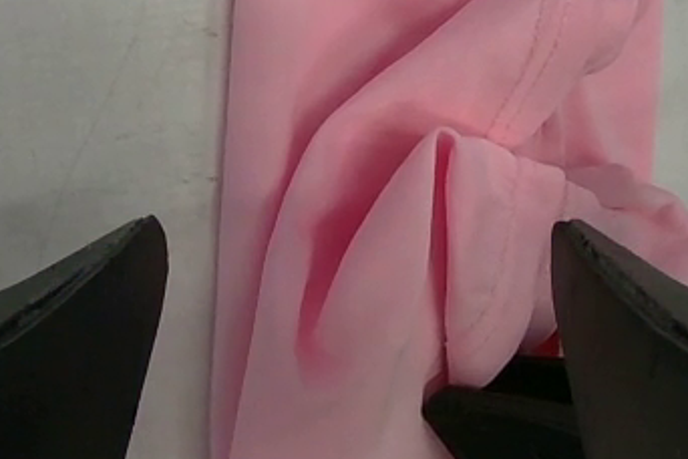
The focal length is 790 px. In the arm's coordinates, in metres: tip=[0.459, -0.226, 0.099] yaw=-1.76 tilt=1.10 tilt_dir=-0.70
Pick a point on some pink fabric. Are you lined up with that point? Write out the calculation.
Pink fabric: at (445, 65)
Going straight down, the gripper lands at: (159, 208)
Gap right in the image ~ 0.070 m
Gap up in the image ~ 0.041 m
Image right, in the arm's axes = (cos(yaw), sin(yaw)) = (cos(-1.76), sin(-1.76)) = (-0.188, -0.982)
Image up, in the arm's axes = (-sin(yaw), cos(yaw)) = (0.982, -0.188)
Move = gap right * image right + gap up * image up = 0.070 * (-0.188, -0.982) + 0.041 * (0.982, -0.188) = (0.027, -0.076) m
Goal = tip + move = (0.459, -0.226) + (0.027, -0.076) = (0.486, -0.302) m
Length of the move = sqrt(0.027**2 + (-0.076)**2) = 0.081 m
Lined up (within 0.02 m)? 0.081 >= 0.02, so no
